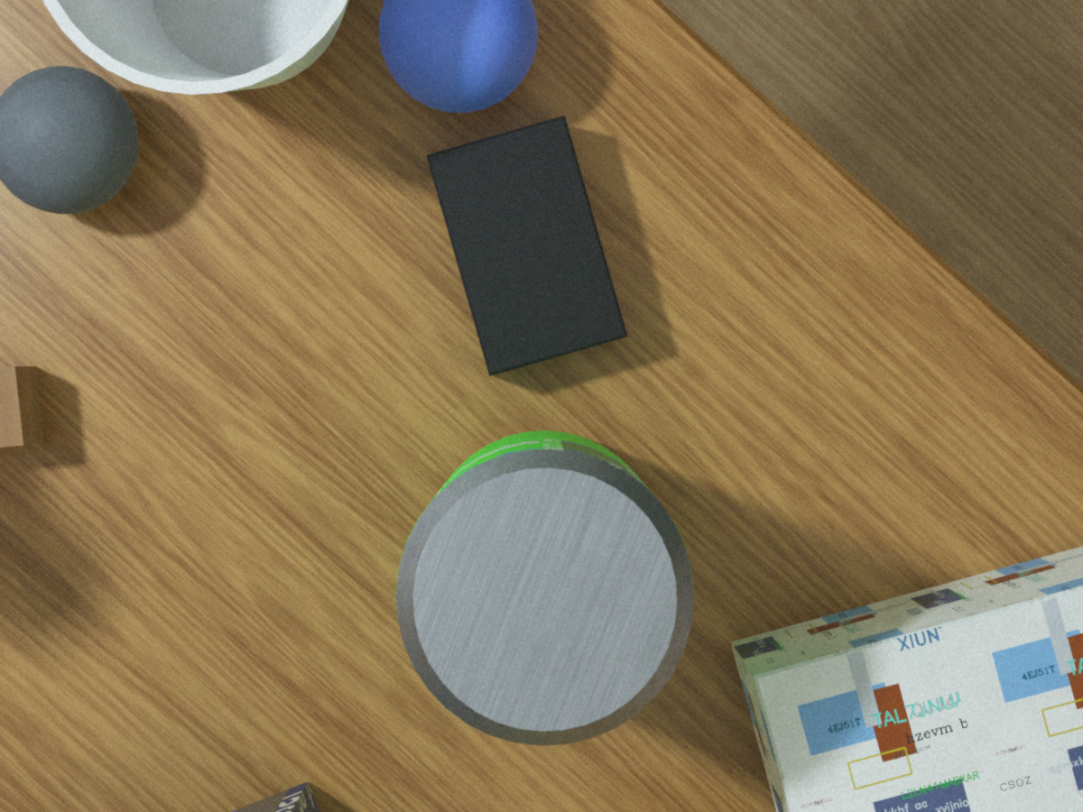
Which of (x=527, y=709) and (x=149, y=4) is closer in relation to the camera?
(x=527, y=709)

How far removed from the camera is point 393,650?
547 mm

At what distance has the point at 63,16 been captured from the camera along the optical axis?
0.465m

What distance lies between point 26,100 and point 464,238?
12.0 cm

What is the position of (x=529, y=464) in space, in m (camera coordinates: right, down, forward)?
(-0.003, 0.013, 0.425)

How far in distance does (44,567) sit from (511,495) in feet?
0.601

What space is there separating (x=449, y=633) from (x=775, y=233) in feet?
0.582

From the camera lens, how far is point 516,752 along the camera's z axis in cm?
54.8

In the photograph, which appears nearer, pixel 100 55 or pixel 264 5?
pixel 100 55

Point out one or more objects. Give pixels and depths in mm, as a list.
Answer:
- can (544,591): 425 mm
- box (526,245): 524 mm

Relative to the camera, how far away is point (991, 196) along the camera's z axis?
1.451 m

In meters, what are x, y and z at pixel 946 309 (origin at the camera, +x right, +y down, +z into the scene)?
(0.114, -0.027, 0.545)

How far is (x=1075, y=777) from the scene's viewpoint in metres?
0.488

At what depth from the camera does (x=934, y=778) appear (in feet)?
1.601

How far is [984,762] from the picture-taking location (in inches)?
19.21

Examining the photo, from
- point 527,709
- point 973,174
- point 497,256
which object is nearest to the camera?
point 527,709

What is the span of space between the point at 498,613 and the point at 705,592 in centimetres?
13.5

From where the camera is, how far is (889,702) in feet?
1.599
